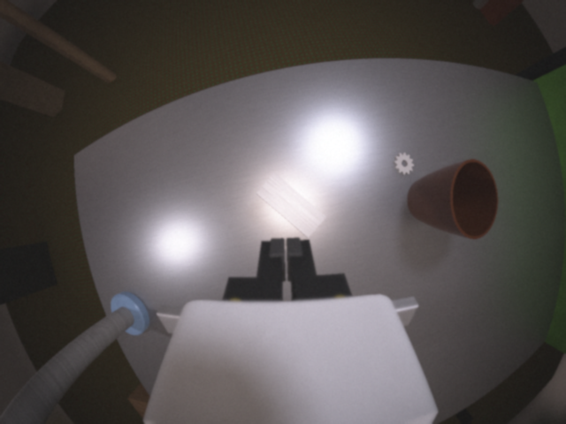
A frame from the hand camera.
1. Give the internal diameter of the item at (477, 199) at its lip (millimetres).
88
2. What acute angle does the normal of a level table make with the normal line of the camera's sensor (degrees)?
3
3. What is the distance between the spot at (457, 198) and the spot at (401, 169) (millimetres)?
103
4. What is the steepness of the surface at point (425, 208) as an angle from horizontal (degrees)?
84
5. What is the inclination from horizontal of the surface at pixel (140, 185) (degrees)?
0
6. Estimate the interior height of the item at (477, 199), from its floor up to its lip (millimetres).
117
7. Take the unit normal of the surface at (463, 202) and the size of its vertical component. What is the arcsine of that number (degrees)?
6
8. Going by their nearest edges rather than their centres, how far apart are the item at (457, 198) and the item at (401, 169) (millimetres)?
16
